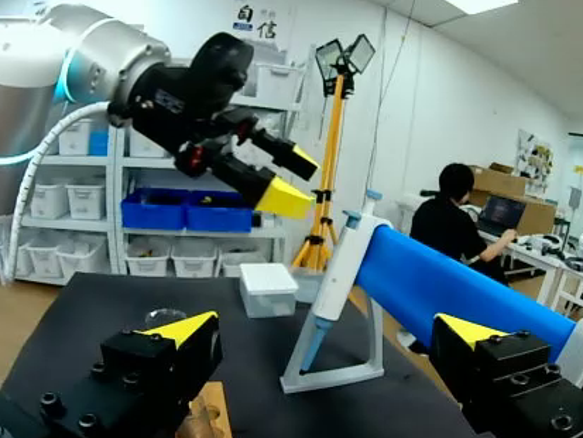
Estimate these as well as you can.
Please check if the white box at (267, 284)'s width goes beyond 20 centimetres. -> No.
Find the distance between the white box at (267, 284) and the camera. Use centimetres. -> 57.5
